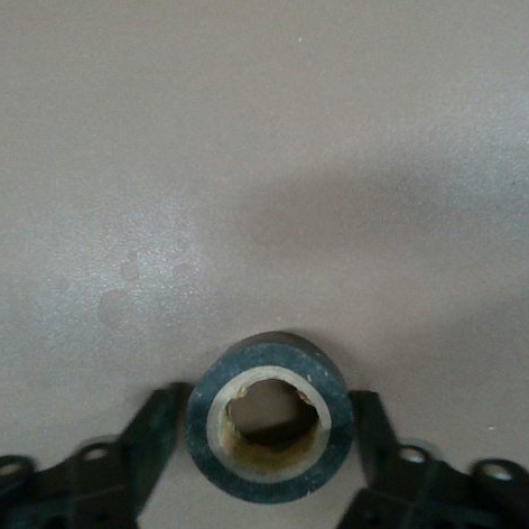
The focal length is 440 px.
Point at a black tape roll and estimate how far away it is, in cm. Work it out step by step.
Location: (258, 473)
Endpoints: (214, 364), (328, 479)
Size in the image = √((328 − 214)² + (479 − 364)²) = 162 px
Real size ≈ 5.1 cm
Distance = focal length × real size ÷ size in the image = 440 × 5.1 ÷ 162 = 13.9 cm
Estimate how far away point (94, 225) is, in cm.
15.0
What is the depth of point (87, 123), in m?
0.148
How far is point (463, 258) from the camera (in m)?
0.145
